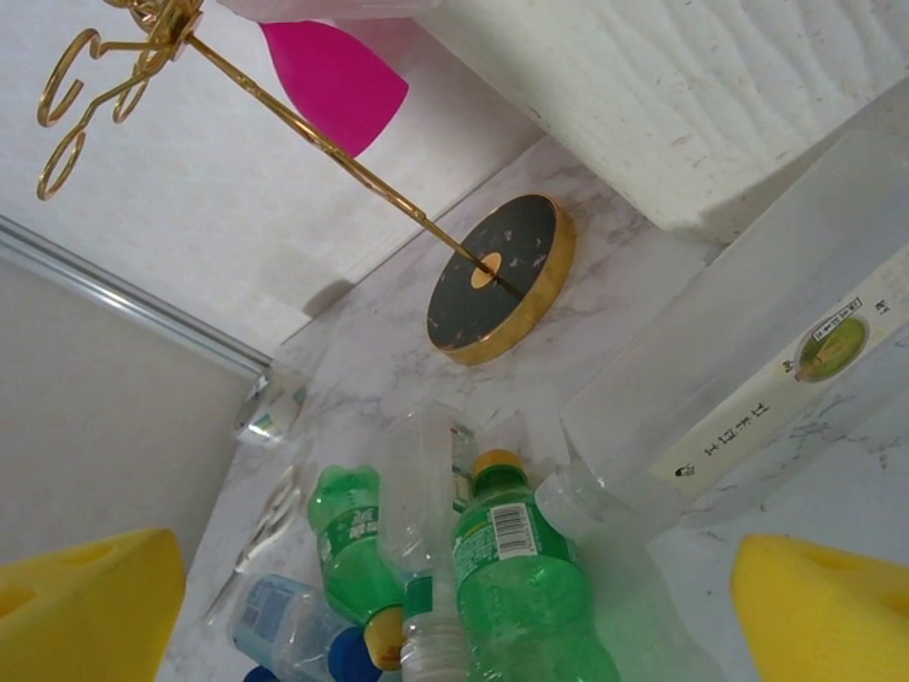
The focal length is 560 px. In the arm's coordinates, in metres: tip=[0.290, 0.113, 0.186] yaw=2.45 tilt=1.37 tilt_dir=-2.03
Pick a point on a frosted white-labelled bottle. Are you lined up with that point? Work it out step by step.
Frosted white-labelled bottle: at (739, 384)
Where the gripper would land if lowered vertically: below the picture
Error right in the picture ≈ 0.024 m
Error up in the picture ≈ 0.101 m
Picture right, in the arm's axes = (cos(yaw), sin(yaw)) = (cos(2.45), sin(2.45)) = (-0.770, 0.638)
Picture up, in the arm's axes = (-sin(yaw), cos(yaw)) = (-0.638, -0.770)
Move = error right * picture right + error up * picture up = 0.024 * (-0.770, 0.638) + 0.101 * (-0.638, -0.770) = (-0.083, -0.062) m
New position = tip + move = (0.290, 0.113) + (-0.083, -0.062) = (0.207, 0.051) m
Distance to move = sqrt((-0.083)^2 + (-0.062)^2) = 0.104 m
Lined up (within 0.02 m)? 0.104 >= 0.02, so no
